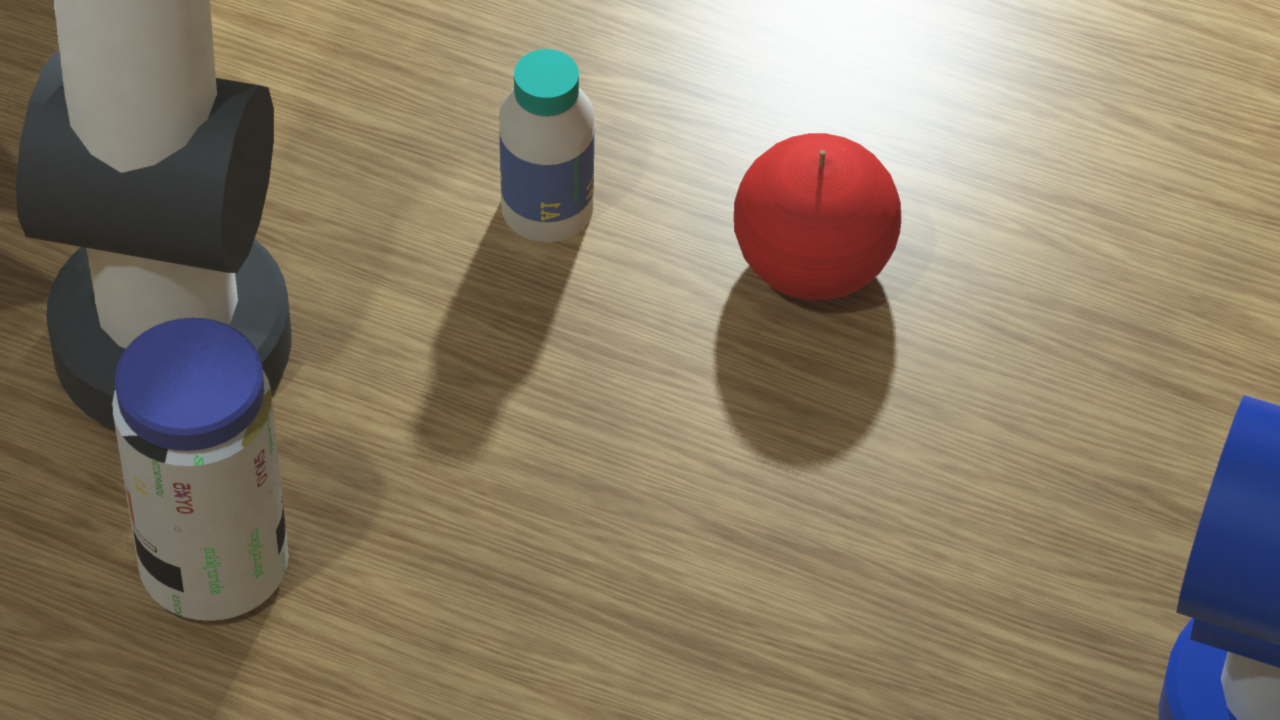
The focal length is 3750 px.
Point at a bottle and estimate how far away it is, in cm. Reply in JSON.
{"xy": [546, 149], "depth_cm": 173.9}
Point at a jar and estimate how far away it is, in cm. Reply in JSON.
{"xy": [201, 468], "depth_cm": 156.2}
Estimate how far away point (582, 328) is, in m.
1.761
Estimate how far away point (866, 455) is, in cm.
171.9
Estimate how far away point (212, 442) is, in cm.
155.4
